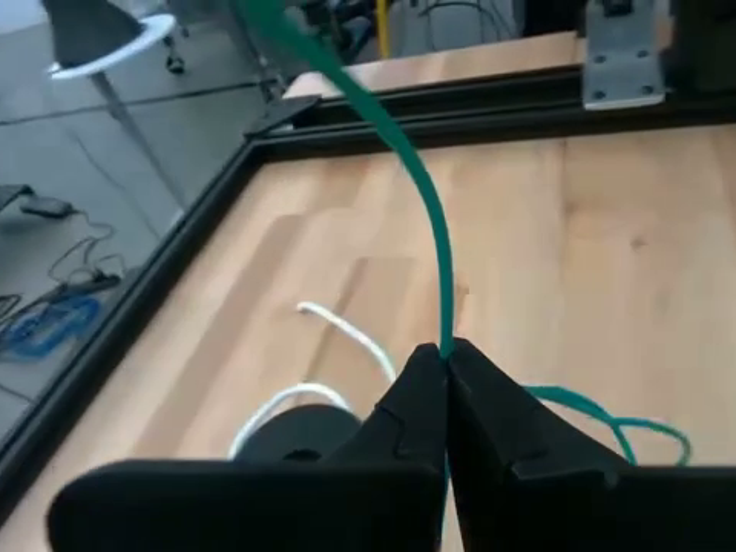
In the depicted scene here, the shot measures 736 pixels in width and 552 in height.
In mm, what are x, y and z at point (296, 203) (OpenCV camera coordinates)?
(-56, -58, 402)

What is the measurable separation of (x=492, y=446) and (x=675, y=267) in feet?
0.773

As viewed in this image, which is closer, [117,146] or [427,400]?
[427,400]

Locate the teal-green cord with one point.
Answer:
(419,183)

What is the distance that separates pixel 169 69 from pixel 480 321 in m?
3.565

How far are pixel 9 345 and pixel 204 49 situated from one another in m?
2.467

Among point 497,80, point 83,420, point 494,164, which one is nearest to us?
point 83,420

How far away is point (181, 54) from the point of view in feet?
11.517

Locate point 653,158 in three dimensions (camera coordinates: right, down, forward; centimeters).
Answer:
(18.6, -7.6, 31.0)

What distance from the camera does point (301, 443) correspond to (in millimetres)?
209

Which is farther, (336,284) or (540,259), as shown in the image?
(336,284)

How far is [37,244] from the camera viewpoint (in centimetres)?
217.1

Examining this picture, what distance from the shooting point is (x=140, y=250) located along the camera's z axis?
1.888m

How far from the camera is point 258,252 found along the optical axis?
373 millimetres

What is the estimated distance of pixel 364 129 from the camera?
0.412m

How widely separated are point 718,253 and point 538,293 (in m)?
0.094

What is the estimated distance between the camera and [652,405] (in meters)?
0.205

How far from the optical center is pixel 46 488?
27.9 cm
